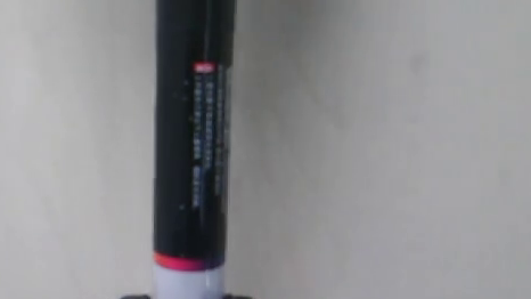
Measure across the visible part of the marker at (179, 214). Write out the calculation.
True span: about 1.3 cm
Edge pixels: (154, 214), (225, 214)
Span in the image = 225 - 154 = 71 px
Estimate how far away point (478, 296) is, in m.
0.127
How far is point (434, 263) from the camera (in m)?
0.129
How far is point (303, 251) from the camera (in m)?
0.137
